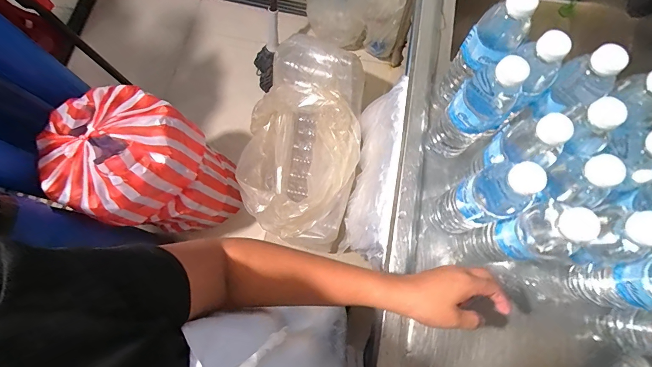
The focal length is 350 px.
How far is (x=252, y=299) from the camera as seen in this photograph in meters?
0.393

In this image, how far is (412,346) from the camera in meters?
0.471

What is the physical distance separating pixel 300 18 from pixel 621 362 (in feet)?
5.144

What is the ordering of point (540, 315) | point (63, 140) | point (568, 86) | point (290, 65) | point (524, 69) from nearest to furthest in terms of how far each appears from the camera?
point (524, 69), point (568, 86), point (540, 315), point (63, 140), point (290, 65)

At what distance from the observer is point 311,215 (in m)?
1.061

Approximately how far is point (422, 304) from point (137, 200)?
764mm

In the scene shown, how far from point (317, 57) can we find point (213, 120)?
866mm

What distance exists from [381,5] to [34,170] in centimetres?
122.5

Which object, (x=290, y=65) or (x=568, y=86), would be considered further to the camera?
(x=290, y=65)

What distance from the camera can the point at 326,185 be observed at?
103.0 centimetres

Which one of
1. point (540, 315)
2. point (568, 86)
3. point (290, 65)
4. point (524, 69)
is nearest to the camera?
point (524, 69)

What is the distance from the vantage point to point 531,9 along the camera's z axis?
15.07 inches

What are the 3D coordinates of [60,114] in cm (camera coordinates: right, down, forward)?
(-63.1, -16.4, 82.5)

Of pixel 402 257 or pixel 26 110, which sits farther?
pixel 26 110

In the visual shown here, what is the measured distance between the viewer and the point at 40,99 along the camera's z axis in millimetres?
1087

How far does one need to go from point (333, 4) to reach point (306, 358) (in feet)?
4.518

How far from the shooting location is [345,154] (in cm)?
109.5

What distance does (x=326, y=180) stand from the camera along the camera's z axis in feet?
3.356

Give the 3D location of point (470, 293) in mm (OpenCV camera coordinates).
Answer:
(159, 122, 382)

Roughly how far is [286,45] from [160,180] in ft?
1.856

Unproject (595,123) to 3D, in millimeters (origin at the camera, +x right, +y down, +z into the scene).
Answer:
(277, -62, 355)

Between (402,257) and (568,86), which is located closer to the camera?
(568,86)

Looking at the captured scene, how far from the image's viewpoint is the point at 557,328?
0.480m
